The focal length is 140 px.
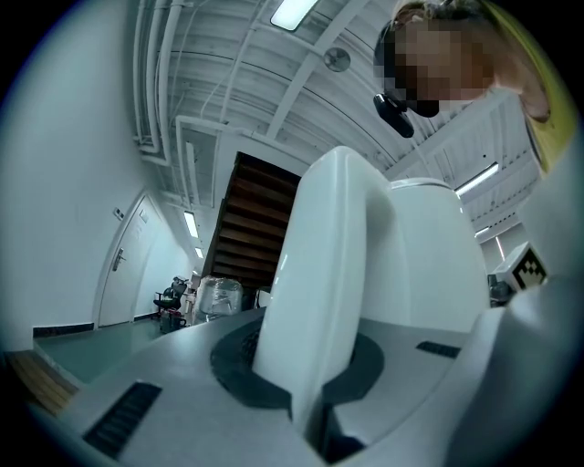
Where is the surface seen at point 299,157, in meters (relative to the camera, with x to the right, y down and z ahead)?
(0.097, -0.916, 1.501)

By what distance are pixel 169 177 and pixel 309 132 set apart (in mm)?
2392

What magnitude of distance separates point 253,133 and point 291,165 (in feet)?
1.922

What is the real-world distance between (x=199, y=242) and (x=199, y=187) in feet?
8.535

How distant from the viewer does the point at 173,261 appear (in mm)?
3212

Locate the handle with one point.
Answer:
(328,301)

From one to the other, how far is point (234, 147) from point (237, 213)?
1011mm

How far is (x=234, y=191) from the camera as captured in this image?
186.9 centimetres

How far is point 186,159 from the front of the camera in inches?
58.72

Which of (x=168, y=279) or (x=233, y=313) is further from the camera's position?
(x=168, y=279)

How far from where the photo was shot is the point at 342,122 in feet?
4.232

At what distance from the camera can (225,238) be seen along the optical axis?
219.6cm

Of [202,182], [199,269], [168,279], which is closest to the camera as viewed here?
[202,182]

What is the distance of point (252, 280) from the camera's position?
2.761 metres

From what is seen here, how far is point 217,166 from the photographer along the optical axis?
5.325 feet

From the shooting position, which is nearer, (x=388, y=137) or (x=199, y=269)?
(x=388, y=137)

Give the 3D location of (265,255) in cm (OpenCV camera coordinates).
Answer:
(-48.7, 40.6, 257.7)

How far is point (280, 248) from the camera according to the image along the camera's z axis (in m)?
2.532
